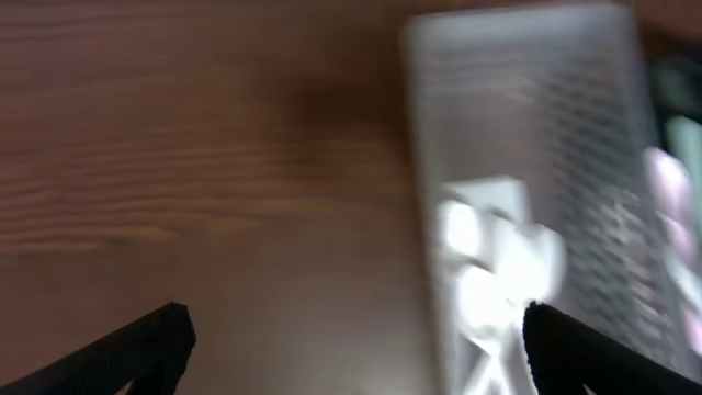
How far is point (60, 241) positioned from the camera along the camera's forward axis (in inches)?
11.48

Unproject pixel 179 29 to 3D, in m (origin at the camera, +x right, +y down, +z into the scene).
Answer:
(-0.155, -0.151, 0.315)

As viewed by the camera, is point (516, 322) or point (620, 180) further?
point (516, 322)

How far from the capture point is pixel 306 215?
292 millimetres

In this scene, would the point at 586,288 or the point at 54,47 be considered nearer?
the point at 586,288

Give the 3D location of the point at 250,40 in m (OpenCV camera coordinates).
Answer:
(-0.091, -0.140, 0.313)

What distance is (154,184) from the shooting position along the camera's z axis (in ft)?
0.97

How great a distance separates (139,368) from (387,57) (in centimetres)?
29.2

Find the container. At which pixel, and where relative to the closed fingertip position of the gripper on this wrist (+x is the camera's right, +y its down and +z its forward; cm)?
[570, 132], offset (16.4, -8.4, 17.1)

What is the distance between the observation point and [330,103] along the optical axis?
12.00 inches

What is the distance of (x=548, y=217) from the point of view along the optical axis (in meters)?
0.29

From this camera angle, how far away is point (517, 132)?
11.74 inches

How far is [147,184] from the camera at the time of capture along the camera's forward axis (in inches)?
11.70

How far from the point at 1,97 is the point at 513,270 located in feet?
1.51

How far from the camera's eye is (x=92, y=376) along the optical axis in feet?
0.21

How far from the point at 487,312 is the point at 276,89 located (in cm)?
25.3

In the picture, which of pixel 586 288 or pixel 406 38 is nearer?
pixel 586 288

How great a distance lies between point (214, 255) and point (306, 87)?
16.0 cm
